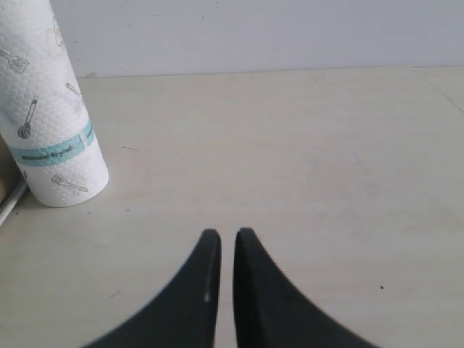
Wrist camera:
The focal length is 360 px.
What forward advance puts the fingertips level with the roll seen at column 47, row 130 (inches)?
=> Approximately 8.6 in
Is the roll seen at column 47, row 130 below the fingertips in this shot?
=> No
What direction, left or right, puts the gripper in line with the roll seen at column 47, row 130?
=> Left
